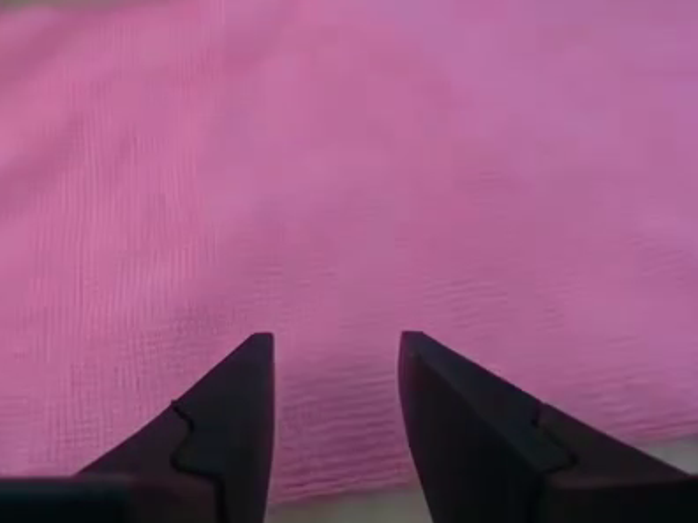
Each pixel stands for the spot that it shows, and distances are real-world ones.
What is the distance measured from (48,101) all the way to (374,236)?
11.2cm

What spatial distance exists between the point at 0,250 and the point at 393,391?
0.112 meters

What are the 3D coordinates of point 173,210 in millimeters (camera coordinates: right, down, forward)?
(-48, -14, 153)

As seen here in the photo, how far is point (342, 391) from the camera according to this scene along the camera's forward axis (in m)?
0.132

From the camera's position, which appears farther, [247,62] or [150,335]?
[247,62]

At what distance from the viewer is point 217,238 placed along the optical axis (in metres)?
0.149

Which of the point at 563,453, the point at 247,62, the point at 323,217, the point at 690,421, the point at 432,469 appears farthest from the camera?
the point at 247,62

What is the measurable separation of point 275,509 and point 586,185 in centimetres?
11.2

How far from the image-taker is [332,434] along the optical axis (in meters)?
0.127

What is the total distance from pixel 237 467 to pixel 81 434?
7.9 centimetres

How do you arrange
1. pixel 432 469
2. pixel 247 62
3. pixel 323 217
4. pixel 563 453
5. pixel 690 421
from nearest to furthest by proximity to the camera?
pixel 563 453 < pixel 432 469 < pixel 690 421 < pixel 323 217 < pixel 247 62

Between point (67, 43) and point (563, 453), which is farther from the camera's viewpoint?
point (67, 43)

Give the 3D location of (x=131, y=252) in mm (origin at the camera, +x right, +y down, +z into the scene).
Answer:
(-58, -2, 147)

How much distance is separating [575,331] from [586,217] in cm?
3.2

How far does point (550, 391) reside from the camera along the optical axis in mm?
132

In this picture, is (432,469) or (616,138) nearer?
(432,469)

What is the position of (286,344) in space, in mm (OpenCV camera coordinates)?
(-15, 20, 137)

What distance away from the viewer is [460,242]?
0.149 m

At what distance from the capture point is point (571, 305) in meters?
0.142

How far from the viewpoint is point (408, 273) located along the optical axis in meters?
0.145

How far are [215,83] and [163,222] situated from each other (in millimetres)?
51

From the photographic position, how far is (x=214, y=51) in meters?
0.179

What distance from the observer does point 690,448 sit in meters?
0.127
